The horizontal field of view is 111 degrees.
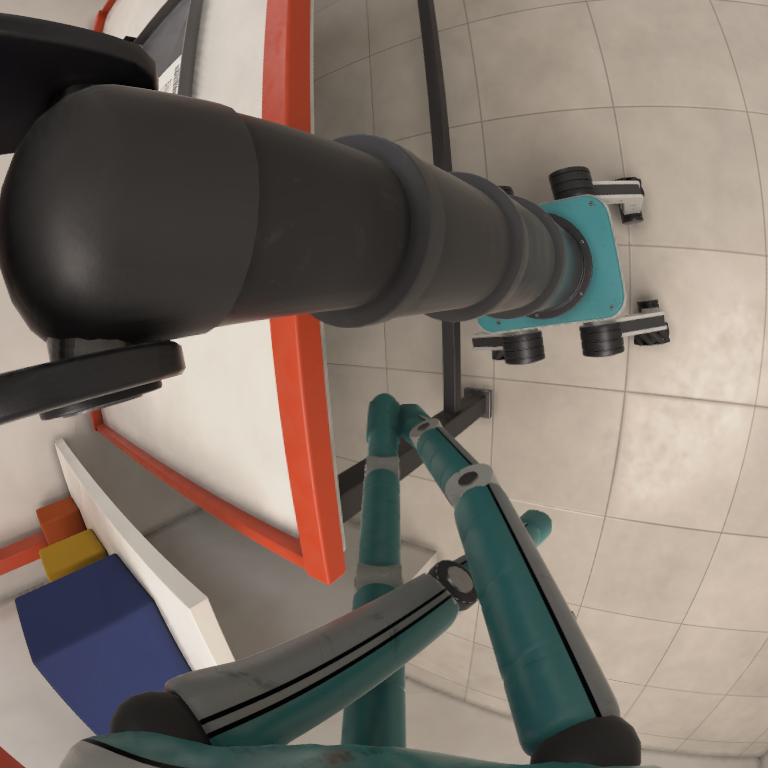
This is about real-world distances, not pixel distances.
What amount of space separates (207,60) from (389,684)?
35.45 inches

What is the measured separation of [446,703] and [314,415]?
2020 mm

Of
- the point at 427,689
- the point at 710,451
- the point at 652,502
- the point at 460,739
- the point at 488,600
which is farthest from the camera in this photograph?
the point at 427,689

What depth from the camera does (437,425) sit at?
0.481 ft

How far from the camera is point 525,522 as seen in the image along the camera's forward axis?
146 millimetres

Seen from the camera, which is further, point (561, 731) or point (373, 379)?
point (373, 379)

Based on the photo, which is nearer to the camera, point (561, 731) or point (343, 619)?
point (561, 731)

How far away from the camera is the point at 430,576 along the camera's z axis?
8.7 cm

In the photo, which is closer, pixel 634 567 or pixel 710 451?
pixel 710 451

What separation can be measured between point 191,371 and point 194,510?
1.361 m

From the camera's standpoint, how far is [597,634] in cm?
111.8

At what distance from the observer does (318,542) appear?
535 millimetres

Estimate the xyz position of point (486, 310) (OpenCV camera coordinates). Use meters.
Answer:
(0.091, -0.065, 0.339)

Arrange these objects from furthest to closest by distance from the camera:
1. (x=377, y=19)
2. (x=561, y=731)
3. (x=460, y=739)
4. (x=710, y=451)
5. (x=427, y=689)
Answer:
(x=427, y=689) → (x=460, y=739) → (x=377, y=19) → (x=710, y=451) → (x=561, y=731)

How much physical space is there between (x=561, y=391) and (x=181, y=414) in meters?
1.002

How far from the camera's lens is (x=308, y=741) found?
1370 mm

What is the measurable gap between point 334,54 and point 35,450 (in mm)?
1969

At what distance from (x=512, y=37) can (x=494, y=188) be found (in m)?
1.082

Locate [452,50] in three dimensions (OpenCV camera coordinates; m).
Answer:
(0.223, -1.088, 0.952)

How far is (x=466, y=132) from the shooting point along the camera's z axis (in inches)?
40.24

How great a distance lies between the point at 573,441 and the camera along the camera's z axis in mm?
1069

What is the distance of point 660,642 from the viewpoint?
97.0cm

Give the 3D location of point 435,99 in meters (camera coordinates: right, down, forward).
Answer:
(0.134, -0.740, 0.837)
